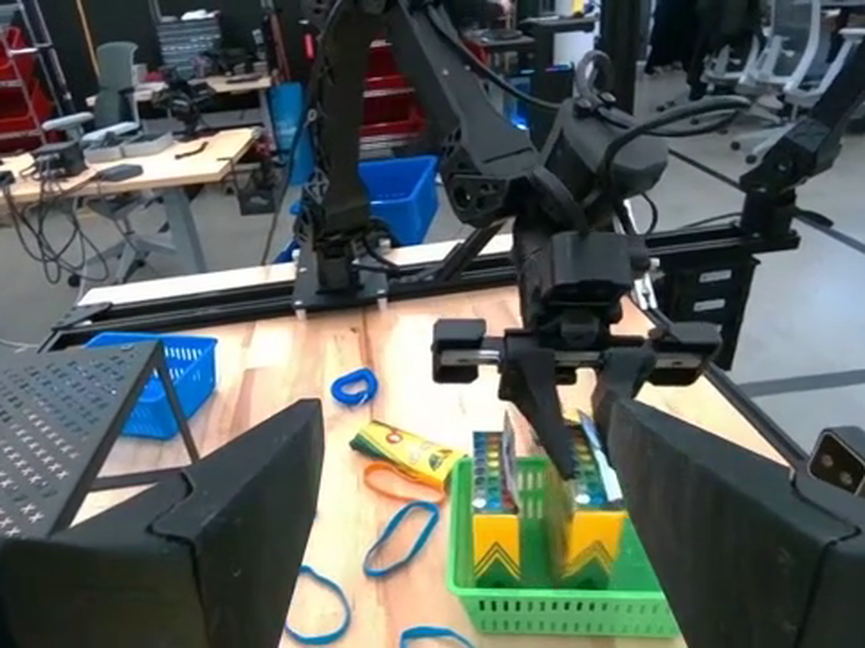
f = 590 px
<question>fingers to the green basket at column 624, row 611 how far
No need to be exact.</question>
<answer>29 cm</answer>
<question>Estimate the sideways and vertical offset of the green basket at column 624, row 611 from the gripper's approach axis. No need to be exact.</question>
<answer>right: 11 cm, down: 22 cm</answer>
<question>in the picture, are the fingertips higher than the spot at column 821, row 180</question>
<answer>no</answer>
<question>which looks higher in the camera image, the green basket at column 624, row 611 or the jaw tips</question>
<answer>the jaw tips</answer>
